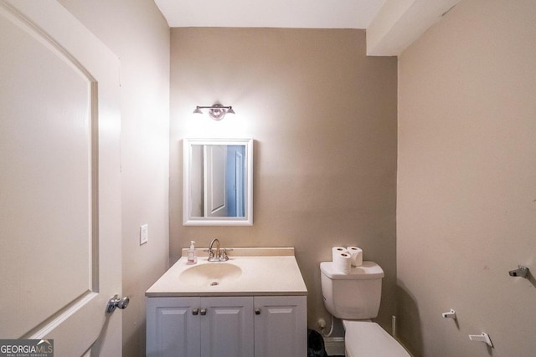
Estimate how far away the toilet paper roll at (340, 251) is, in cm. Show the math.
Edge pixels: (331, 254), (348, 254)
Real size: about 12.5 cm
Size in the image = 348 - 331 = 17 px
Focal length: about 200 px
Depth = focal length * real size / size in the image = 200 * 12.5 / 17 = 147.1 cm
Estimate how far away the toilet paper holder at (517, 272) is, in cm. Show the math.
Edge pixels: (508, 271), (529, 273)
Real size: about 8.3 cm
Size in the image = sqrt((529 - 508)^2 + (273 - 271)^2) = 21 px
Depth = focal length * real size / size in the image = 200 * 8.3 / 21 = 79.0 cm
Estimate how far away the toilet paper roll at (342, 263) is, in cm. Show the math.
Edge pixels: (342, 251), (342, 274)
Real size: about 15.0 cm
Size in the image = 274 - 251 = 23 px
Depth = focal length * real size / size in the image = 200 * 15.0 / 23 = 130.4 cm
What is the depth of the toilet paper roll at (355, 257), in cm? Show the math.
Edge pixels: (354, 246), (354, 267)
Real size: about 14.6 cm
Size in the image = 267 - 246 = 21 px
Depth = focal length * real size / size in the image = 200 * 14.6 / 21 = 139.0 cm
